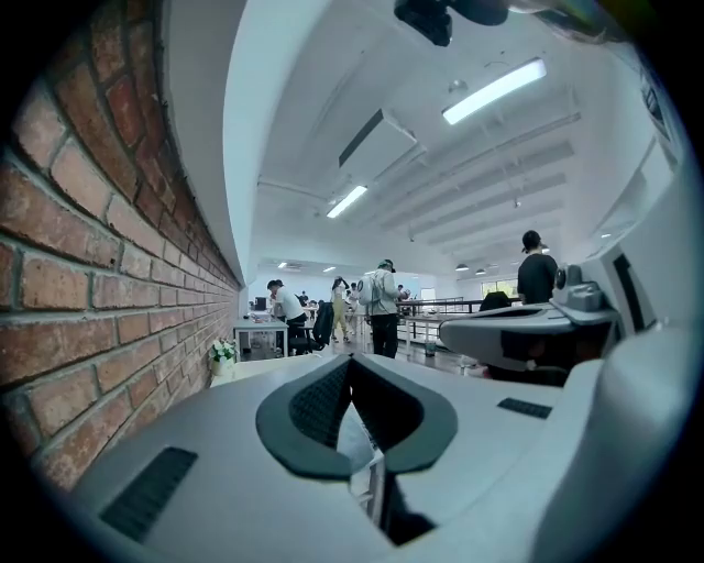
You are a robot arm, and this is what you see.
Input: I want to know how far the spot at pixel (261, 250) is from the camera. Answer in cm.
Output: 327.8
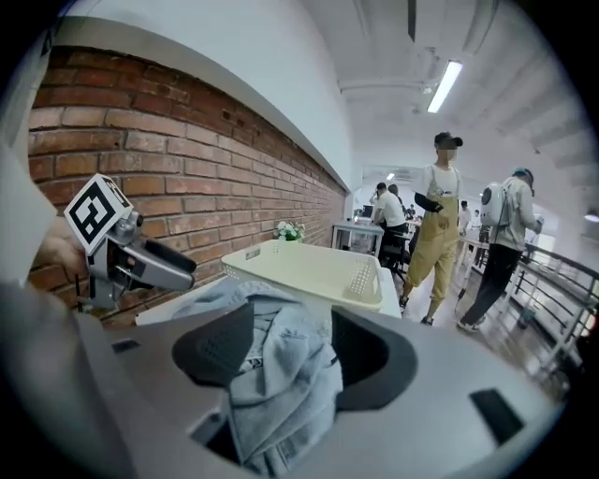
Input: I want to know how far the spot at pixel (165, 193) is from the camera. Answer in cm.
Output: 30.3
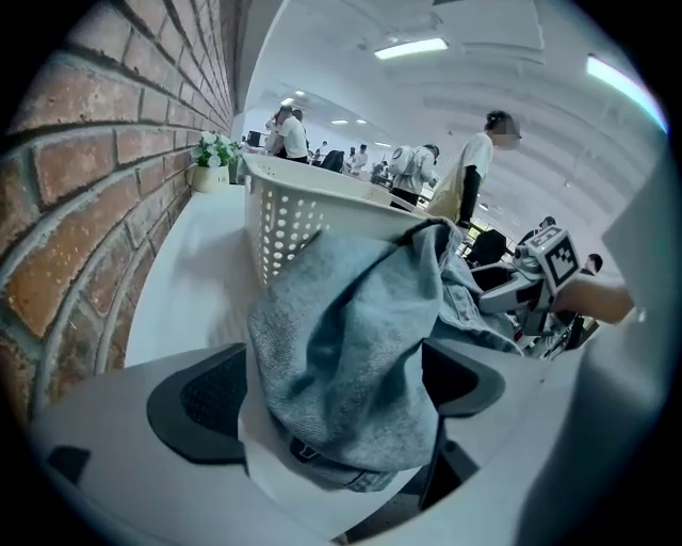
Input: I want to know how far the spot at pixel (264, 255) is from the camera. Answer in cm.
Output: 15.1
